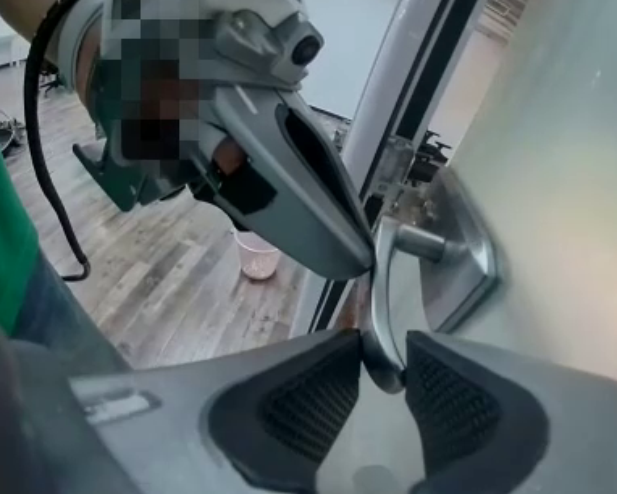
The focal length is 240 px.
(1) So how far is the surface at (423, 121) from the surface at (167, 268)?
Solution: 1.40 m
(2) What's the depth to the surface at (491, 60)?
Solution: 2.43 m
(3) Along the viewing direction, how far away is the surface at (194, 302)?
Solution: 1.19 m
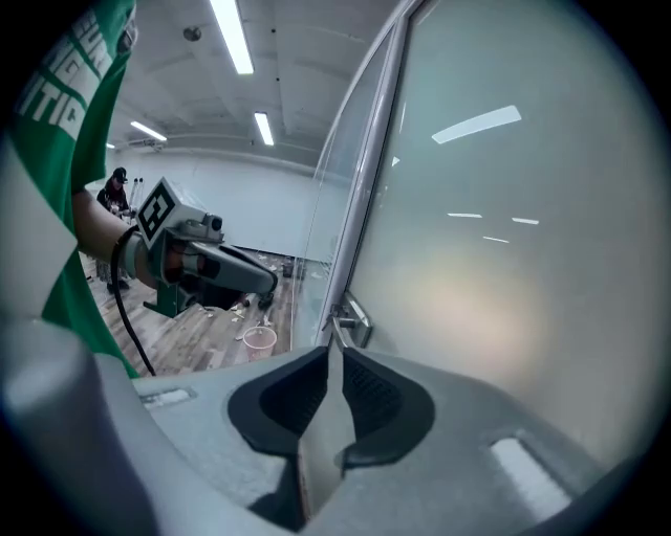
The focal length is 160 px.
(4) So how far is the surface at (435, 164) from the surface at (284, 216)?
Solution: 4.75 m
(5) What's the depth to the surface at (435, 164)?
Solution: 0.21 m
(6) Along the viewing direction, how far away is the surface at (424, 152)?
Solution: 0.23 m
